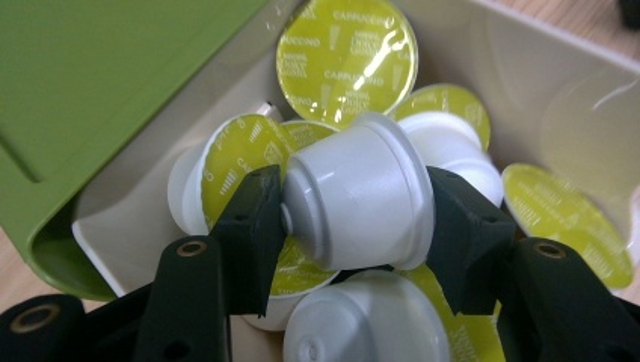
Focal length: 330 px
Operator: How far off is the white tray at column 485, row 68 from the white coffee capsule at column 355, row 201 in mm? Digits only.
Robot: 76
Operator: For this image, is the camera closer to the white tray at column 485, row 68 or not, when compared with the point at column 394, row 314? (Y/N)
Robot: N
Operator: The point at column 245, row 338 is how far from the camera in mm? Digits only.
Robot: 116
Operator: what is distance of the white coffee capsule at column 355, row 201 to the camera
Give it in mm. Digits only.
Robot: 82
